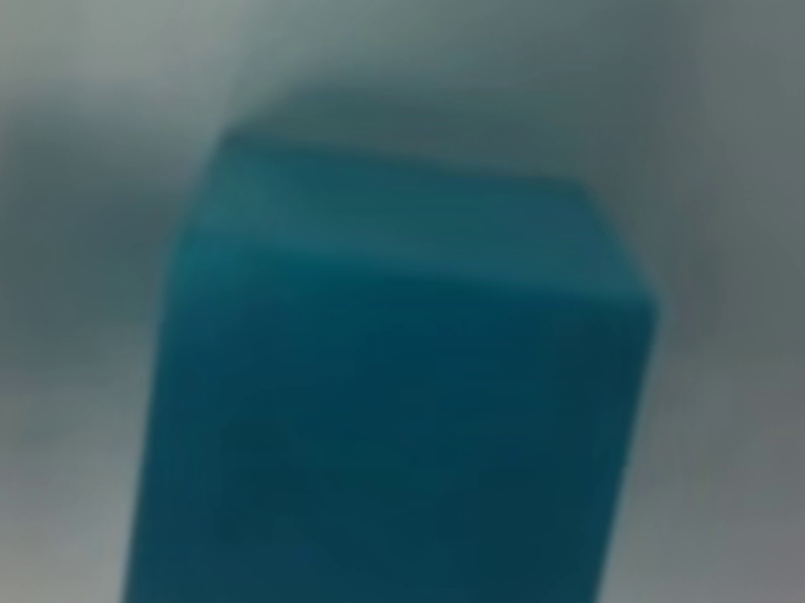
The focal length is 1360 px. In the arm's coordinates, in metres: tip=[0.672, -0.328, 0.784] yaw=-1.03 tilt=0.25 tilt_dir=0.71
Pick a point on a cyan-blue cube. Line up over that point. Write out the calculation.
Cyan-blue cube: pixel (384, 415)
Spot straight below the gripper: (341, 499)
Error right in the picture ≈ 0.004 m
Error up in the picture ≈ 0.009 m
Picture right, in the arm's axes = (cos(yaw), sin(yaw)) = (cos(-1.03), sin(-1.03)) = (0.515, -0.857)
Picture up, in the arm's axes = (-sin(yaw), cos(yaw)) = (0.857, 0.515)
Move = error right × picture right + error up × picture up = 0.004 × (0.515, -0.857) + 0.009 × (0.857, 0.515) = (0.010, 0.001) m
Goal = tip + move = (0.672, -0.328) + (0.010, 0.001) = (0.682, -0.327) m
Length of the move = √(0.010² + 0.001²) = 0.010 m
Already lined up (within 0.02 m)? 0.010 < 0.02, so yes
